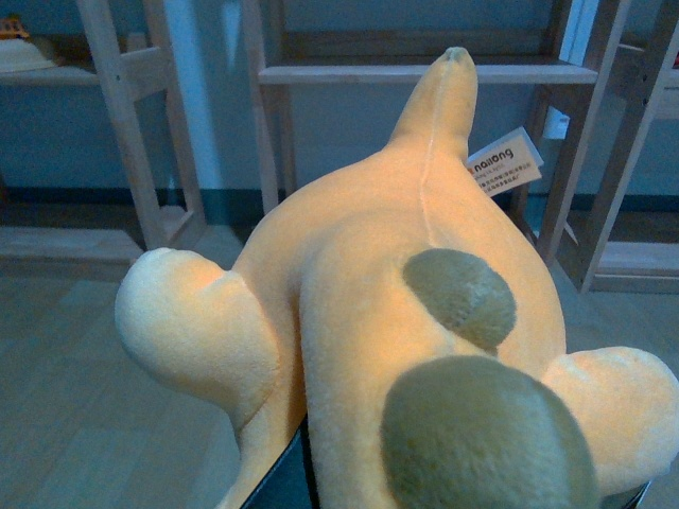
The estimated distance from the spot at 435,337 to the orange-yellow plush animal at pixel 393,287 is 1 centimetre.
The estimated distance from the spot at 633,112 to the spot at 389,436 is 99 centimetres.
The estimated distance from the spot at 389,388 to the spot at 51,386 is 91 centimetres.
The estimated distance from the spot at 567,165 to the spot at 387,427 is 104 centimetres.
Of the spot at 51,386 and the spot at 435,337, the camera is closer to the spot at 435,337.
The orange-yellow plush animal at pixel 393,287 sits 7 centimetres from the camera.
